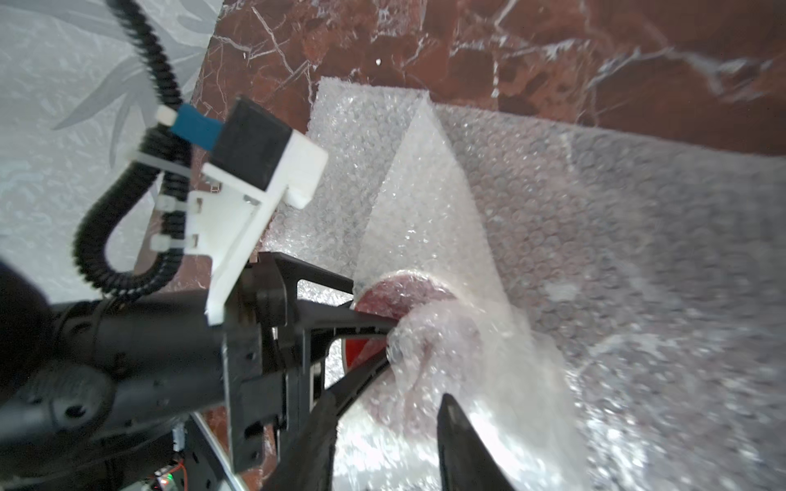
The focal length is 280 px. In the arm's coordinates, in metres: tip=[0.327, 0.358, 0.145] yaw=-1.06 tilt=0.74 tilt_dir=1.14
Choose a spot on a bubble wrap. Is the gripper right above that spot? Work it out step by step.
Bubble wrap: pixel (634, 229)
Going straight down, the gripper lands at: (430, 368)
Gap right in the image ≈ 0.103 m
Gap up in the image ≈ 0.071 m
Image right, in the arm's axes = (cos(yaw), sin(yaw)) = (cos(-1.06), sin(-1.06)) = (0.489, -0.872)
Image up, in the arm's axes = (-sin(yaw), cos(yaw)) = (0.872, 0.489)
Move = gap right × image right + gap up × image up = 0.103 × (0.489, -0.872) + 0.071 × (0.872, 0.489) = (0.112, -0.055) m
Target = tip + move = (0.327, 0.358) + (0.112, -0.055) = (0.439, 0.303) m
Distance to move = √(0.112² + (-0.055)²) = 0.125 m
Lined up (within 0.02 m)? 0.125 ≥ 0.02, so no
